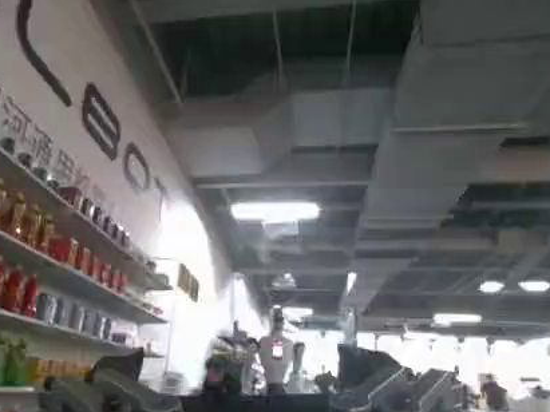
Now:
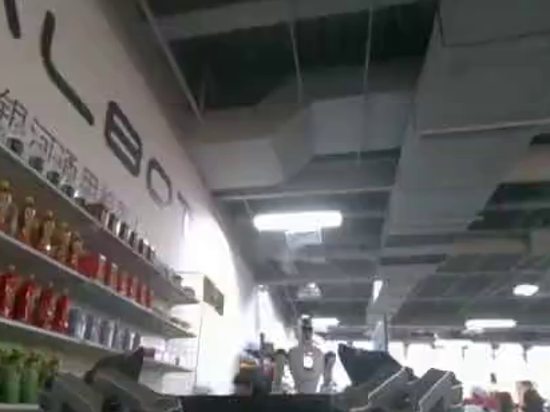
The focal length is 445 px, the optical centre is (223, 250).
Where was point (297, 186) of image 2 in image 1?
[276, 177]
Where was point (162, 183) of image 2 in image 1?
[140, 169]
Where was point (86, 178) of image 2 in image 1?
[60, 161]
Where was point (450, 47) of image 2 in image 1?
[428, 47]
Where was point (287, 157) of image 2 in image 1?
[266, 147]
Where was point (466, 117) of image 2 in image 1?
[441, 116]
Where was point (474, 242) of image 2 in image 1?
[445, 239]
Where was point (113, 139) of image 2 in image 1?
[90, 122]
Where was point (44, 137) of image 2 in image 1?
[18, 117]
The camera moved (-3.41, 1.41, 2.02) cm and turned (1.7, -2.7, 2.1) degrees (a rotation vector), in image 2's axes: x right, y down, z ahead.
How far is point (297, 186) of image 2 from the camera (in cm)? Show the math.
Match in image 1: (276, 177)
Lens distortion: small
Without the rotation = (276, 177) rotated by (-1.7, 2.7, -2.1) degrees = (295, 188)
Parallax in x = 295 - 297 = -2 px, too small to triangulate
Depth by eye ~ 590.9 cm
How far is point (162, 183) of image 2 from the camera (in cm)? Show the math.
Match in image 1: (140, 169)
Lens distortion: small
Without the rotation = (140, 169) rotated by (-1.7, 2.7, -2.1) degrees = (159, 186)
Parallax in x = 159 - 162 = -3 px, too small to triangulate
Depth by eye ~ 431.9 cm
